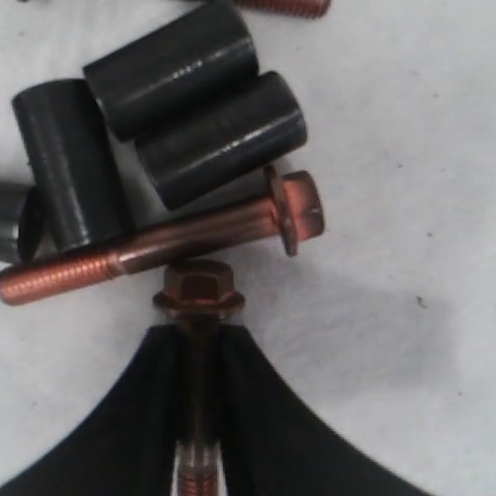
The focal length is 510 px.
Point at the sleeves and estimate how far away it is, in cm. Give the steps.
Location: (173, 69)
Edges: (99, 105), (248, 31)
Apparent span = √((248 - 99)² + (105 - 31)²) = 166 px
True span ≈ 3.4 cm
Depth = focal length · true span / apparent span = 510 · 3.4 / 166 = 10.4 cm
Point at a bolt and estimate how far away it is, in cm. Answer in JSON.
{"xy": [199, 295], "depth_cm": 10.7}
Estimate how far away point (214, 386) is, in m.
0.106
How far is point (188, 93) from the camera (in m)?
0.106
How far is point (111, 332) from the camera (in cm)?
12.5
